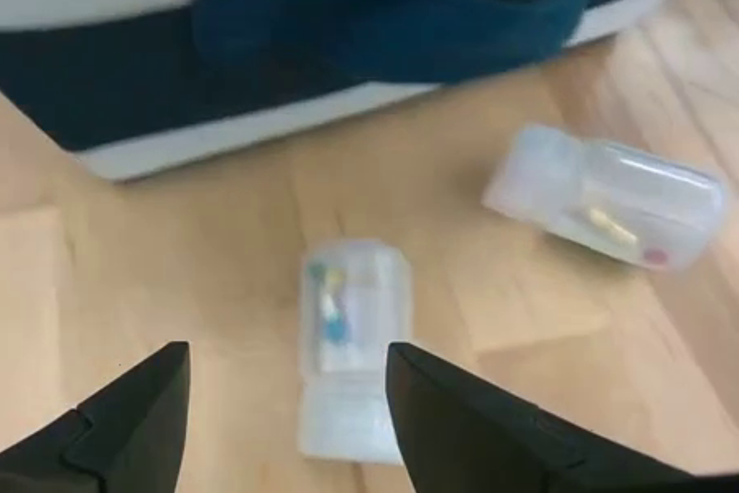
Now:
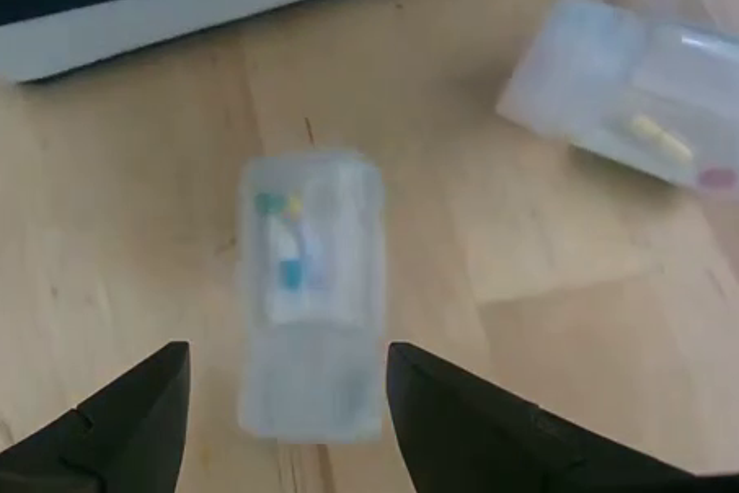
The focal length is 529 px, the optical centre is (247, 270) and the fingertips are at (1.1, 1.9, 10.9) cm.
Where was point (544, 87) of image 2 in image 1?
[517, 188]
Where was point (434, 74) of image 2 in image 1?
[435, 175]
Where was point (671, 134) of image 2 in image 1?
[618, 224]
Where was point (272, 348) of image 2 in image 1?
[323, 391]
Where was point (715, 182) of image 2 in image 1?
[653, 259]
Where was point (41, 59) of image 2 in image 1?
[138, 164]
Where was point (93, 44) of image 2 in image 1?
[179, 154]
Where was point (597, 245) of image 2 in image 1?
[568, 308]
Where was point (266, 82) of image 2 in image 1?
[307, 180]
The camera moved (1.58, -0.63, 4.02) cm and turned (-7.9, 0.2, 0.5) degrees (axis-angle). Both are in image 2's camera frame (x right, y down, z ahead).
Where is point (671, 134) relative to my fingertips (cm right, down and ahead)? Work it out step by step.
In image 1: (618, 224)
Lens distortion: small
Without the rotation = (618, 224) rotated by (7.9, -0.2, -0.5) degrees = (623, 146)
Shift in x = 623 - 671 = -48 px
Pixels from centre = 623 - 247 = 376 px
Depth = (focal length · move right - pixels from centre · move ahead) / shift = (529 · 1.58 - 376 · 4.02) / (-48) = (835.82 - 1511.52) / (-48) = -675.7 / (-48) = 14.1 cm
Right of the camera ≈ 11.5 cm
Down from the camera ≈ -3.6 cm
From the fingertips = (right, down, depth) - fingertips = (11.5, -3.6, 14.1) - (1.1, 1.9, 10.9) = (10.4, -5.5, 3.2) cm
Would closing now pinch that exact spot? no
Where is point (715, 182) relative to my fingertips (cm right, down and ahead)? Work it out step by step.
In image 1: (653, 259)
Lens distortion: small
Without the rotation = (653, 259) rotated by (7.9, -0.2, -0.5) degrees = (655, 182)
Shift in x = 655 - 715 = -60 px
Pixels from centre = 655 - 247 = 408 px
Depth = (focal length · move right - pixels from centre · move ahead) / shift = (529 · 1.58 - 408 · 4.02) / (-60) = (835.82 - 1640.16) / (-60) = -804.34 / (-60) = 13.4 cm
Right of the camera ≈ 12.0 cm
Down from the camera ≈ -2.3 cm
From the fingertips = (right, down, depth) - fingertips = (12.0, -2.3, 13.4) - (1.1, 1.9, 10.9) = (10.9, -4.2, 2.5) cm
Would closing now pinch that exact spot? no
